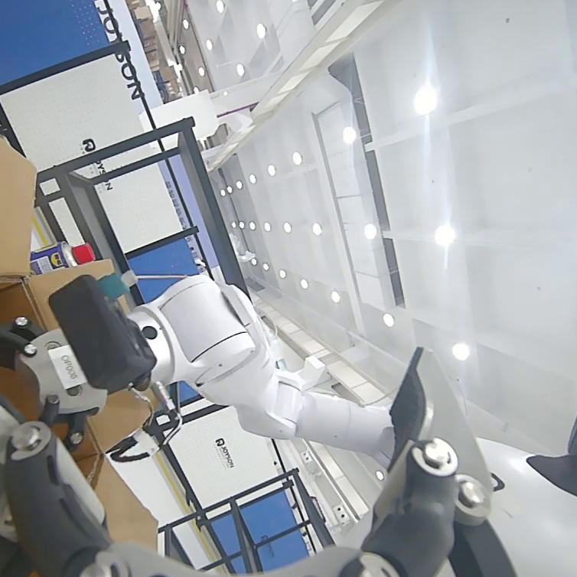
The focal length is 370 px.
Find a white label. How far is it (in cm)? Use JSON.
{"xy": [68, 381], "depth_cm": 27.6}
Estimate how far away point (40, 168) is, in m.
2.645
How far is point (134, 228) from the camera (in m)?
2.933
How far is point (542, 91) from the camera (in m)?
3.595
